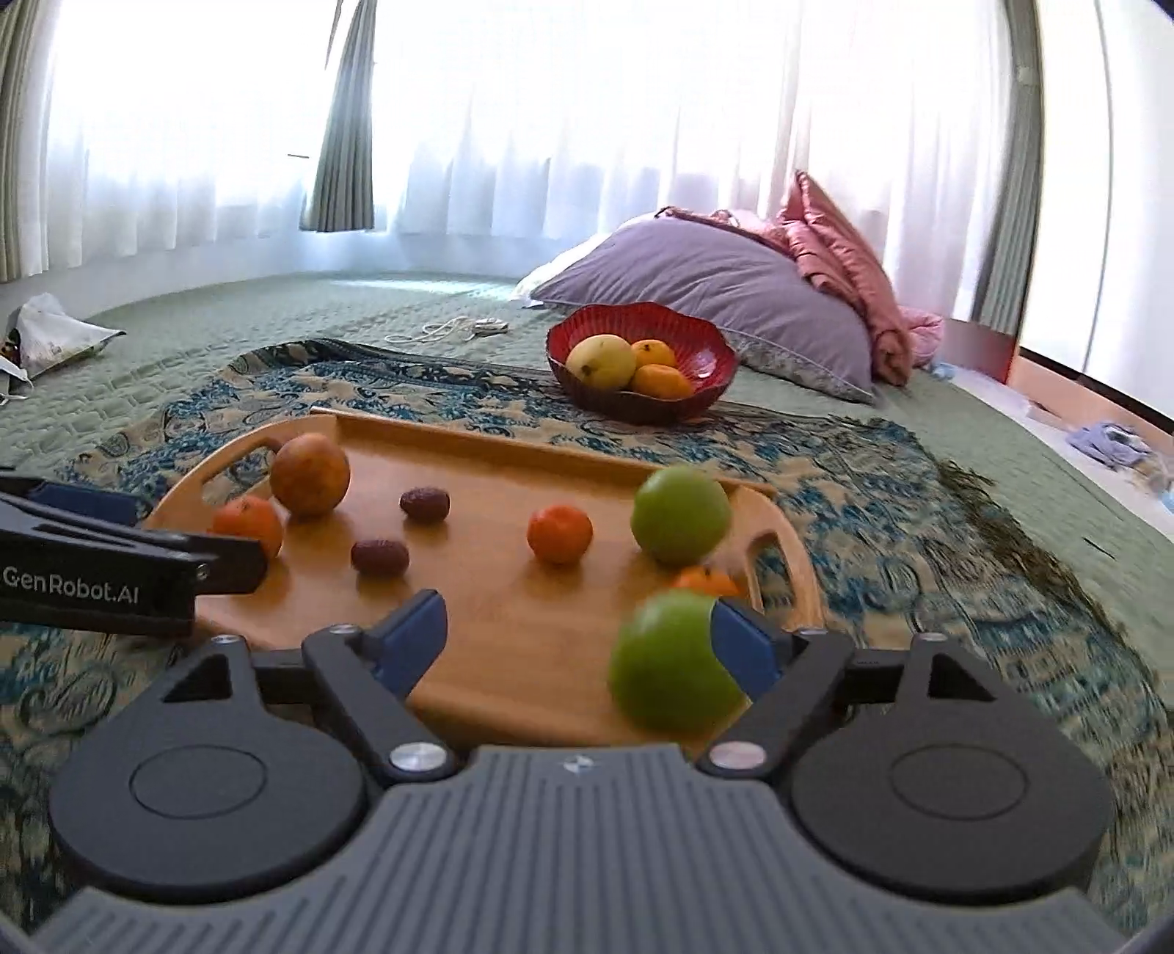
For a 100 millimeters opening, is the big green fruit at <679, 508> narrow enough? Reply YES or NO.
YES.
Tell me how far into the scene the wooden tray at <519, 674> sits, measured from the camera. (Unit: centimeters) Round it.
23
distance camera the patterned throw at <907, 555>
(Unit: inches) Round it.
14
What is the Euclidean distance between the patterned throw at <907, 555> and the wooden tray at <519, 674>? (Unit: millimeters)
289
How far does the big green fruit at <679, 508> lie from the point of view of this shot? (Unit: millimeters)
295
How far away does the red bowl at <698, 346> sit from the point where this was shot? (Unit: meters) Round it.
0.64
